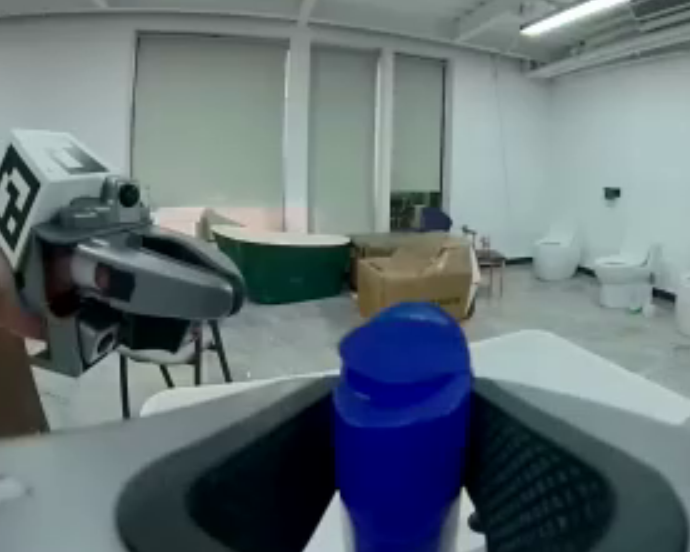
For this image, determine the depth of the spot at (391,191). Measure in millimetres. ~4180 mm
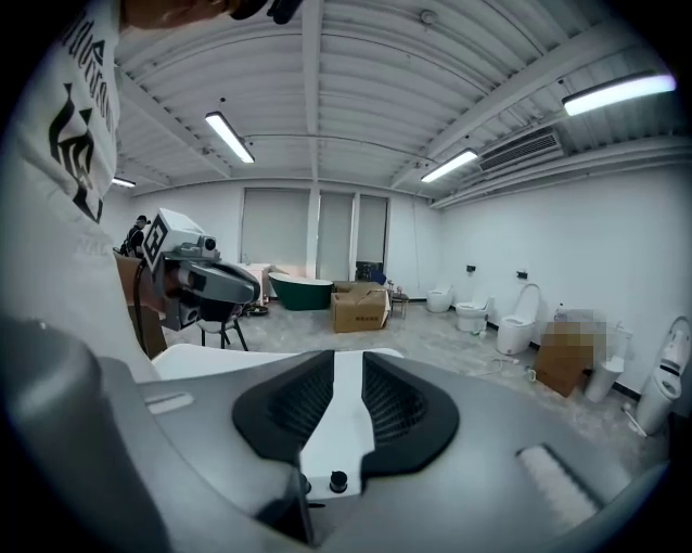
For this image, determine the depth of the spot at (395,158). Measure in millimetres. ~2452 mm
